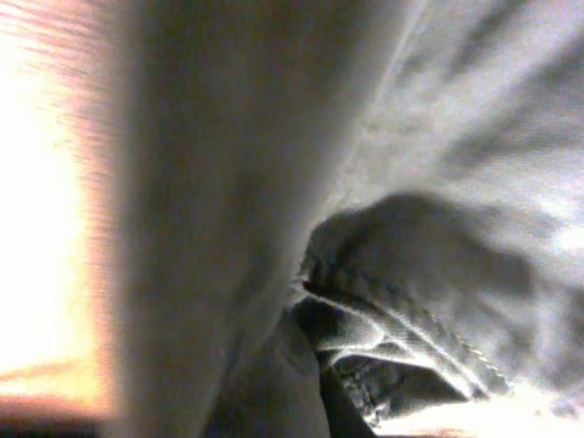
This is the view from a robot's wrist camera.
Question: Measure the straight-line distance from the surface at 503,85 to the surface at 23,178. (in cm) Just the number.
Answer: 9.4

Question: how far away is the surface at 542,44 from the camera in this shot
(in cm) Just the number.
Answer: 6.7

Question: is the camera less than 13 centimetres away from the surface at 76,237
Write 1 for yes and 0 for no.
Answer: 1

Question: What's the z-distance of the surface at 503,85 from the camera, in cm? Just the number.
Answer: 7.4

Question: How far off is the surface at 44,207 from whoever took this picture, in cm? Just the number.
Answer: 8.2

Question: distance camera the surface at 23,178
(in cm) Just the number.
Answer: 7.6

